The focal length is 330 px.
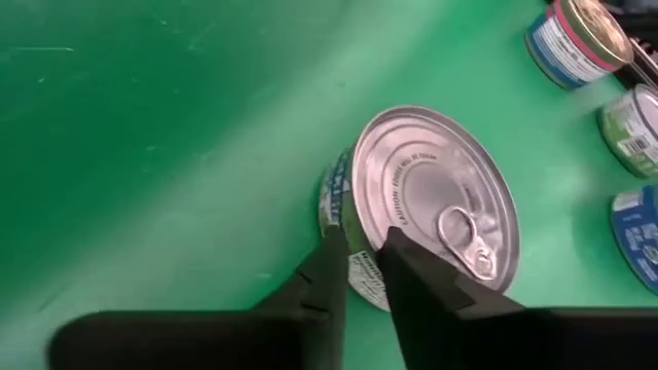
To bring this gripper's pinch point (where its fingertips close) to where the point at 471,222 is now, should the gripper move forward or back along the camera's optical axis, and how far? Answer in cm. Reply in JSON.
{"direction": "forward", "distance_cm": 2.2}

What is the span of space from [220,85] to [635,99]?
12.48 inches

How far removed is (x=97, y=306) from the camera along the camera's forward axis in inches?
3.78

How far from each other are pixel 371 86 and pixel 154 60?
0.329ft

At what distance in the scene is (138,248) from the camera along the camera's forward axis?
0.105 metres

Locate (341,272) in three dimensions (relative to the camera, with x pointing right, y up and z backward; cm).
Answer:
(0.2, -2.0, -7.8)

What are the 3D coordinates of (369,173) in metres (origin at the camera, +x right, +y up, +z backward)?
(0.014, 0.006, -0.121)

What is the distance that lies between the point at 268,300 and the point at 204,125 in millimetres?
88

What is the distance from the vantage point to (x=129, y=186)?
4.34 inches

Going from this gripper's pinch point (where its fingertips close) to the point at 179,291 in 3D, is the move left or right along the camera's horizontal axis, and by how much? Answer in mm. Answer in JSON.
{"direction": "left", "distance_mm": 59}

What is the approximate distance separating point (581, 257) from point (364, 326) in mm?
158

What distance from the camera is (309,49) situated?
6.45 inches

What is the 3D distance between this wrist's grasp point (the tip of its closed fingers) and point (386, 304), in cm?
3.1

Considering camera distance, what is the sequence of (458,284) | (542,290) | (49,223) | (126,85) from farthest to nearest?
1. (542,290)
2. (126,85)
3. (49,223)
4. (458,284)

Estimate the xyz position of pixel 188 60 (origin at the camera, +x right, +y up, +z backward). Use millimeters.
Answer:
(-58, 52, -135)

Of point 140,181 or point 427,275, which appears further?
point 140,181

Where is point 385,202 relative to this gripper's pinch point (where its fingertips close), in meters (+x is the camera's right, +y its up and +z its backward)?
(0.009, 0.014, -0.010)

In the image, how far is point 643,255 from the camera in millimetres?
217

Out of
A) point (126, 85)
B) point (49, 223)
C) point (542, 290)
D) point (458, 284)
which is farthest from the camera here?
point (542, 290)

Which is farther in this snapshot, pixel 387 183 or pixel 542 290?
pixel 542 290

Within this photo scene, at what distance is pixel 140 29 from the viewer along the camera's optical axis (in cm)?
13.0

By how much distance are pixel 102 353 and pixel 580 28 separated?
13.38 inches

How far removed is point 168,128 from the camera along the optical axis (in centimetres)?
12.2

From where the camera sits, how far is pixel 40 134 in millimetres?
104

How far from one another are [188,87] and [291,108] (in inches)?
1.66

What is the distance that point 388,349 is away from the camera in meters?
0.130

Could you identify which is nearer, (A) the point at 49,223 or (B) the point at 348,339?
(A) the point at 49,223
